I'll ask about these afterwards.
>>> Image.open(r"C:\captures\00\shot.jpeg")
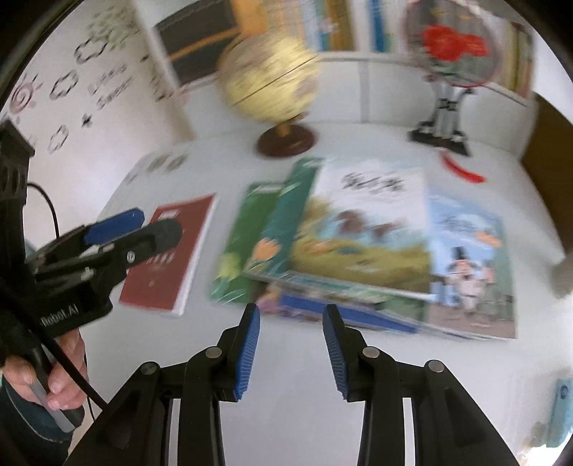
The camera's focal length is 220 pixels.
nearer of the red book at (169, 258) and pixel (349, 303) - pixel (349, 303)
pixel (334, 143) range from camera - 42.4 cm
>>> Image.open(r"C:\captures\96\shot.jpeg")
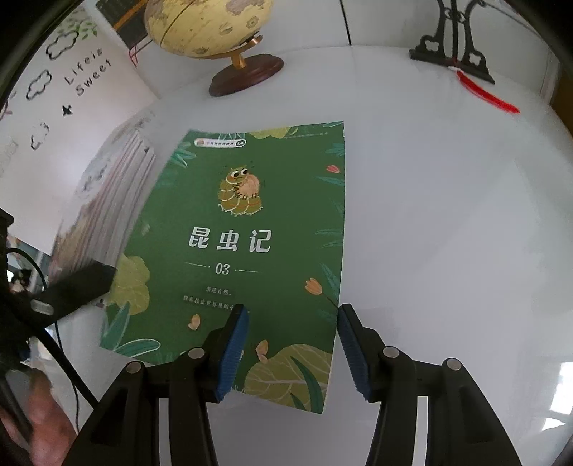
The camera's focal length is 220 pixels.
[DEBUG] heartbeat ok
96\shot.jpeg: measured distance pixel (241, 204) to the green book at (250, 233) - 2.7 cm
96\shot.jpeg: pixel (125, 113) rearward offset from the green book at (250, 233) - 29.1 cm
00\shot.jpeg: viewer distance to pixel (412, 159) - 36.2 cm
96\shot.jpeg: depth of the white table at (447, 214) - 12.3 cm
